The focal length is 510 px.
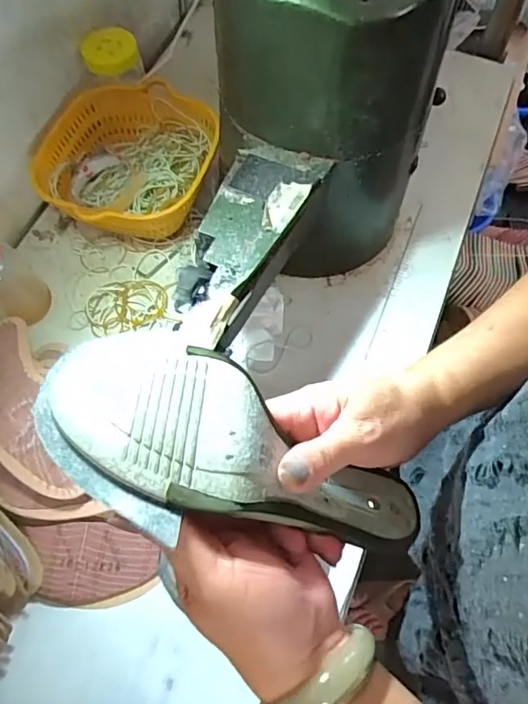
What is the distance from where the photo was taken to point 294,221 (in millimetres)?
449

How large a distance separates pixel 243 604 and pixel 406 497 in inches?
5.68

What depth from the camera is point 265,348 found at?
1.937 ft

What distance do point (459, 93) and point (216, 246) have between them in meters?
0.55

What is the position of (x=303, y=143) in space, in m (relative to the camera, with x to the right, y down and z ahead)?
(0.036, -0.189, 0.466)

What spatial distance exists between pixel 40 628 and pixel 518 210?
63.33 inches

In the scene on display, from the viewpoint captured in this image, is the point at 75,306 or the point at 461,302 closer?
the point at 75,306

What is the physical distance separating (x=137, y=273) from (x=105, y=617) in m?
0.38

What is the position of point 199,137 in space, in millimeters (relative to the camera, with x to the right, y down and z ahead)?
(-85, -280, 671)

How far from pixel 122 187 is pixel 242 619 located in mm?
529

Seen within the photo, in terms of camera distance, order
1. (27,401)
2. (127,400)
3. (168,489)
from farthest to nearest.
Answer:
(27,401) > (127,400) > (168,489)

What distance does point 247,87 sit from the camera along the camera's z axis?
47.7cm

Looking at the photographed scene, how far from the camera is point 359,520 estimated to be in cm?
30.6

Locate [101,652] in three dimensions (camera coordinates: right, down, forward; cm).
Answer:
(-14.8, 27.4, 46.9)

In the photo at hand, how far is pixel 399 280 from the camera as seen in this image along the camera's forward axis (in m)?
0.63

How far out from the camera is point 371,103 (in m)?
0.42

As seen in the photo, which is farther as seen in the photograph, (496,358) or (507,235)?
(507,235)

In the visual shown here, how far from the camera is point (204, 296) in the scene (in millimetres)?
405

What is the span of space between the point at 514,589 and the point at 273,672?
0.12 meters

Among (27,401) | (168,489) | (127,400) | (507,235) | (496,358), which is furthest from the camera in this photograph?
(507,235)

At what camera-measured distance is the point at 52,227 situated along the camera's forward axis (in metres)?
0.67

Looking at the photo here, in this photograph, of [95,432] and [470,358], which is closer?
[95,432]

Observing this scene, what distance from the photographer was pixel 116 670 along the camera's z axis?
1.519 ft
